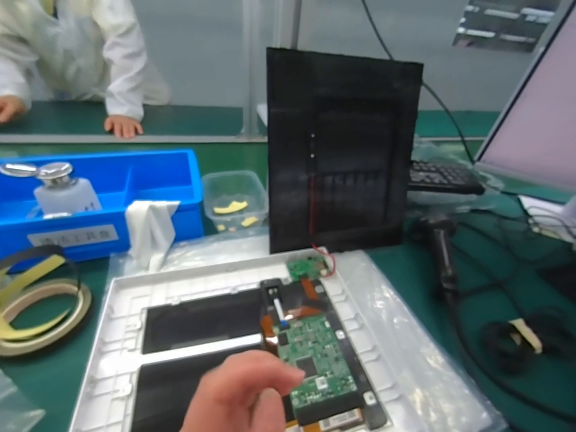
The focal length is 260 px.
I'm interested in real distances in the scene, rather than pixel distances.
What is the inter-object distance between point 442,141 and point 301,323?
2.468 feet

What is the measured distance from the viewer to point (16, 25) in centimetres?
77.3

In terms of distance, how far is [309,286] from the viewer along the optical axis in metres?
0.38

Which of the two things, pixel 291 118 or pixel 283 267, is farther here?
pixel 283 267

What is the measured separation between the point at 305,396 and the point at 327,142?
12.73 inches

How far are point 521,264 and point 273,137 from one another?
0.50m

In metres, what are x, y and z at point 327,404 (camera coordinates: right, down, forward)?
(0.039, 0.189, 0.261)

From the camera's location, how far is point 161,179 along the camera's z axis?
21.37 inches

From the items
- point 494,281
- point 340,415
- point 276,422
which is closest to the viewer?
point 276,422

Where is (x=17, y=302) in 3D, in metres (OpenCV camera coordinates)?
(-0.339, 0.108, 0.326)

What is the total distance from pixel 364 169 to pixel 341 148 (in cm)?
5.5

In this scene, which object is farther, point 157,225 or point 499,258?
point 499,258

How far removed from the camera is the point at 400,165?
0.44 metres

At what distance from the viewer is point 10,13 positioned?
74.5cm

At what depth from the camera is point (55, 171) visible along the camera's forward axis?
0.35 meters

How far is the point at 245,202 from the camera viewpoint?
0.55 metres

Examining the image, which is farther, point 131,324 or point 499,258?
point 499,258

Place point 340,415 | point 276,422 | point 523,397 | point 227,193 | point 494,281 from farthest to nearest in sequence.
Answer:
point 227,193 → point 494,281 → point 523,397 → point 340,415 → point 276,422

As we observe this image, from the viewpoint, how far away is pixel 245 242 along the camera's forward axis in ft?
1.44

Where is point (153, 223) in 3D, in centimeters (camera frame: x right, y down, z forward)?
(-19.9, 1.1, 38.4)

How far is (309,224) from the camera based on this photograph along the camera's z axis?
41.8cm

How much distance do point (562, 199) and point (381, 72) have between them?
604mm

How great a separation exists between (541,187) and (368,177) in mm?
536
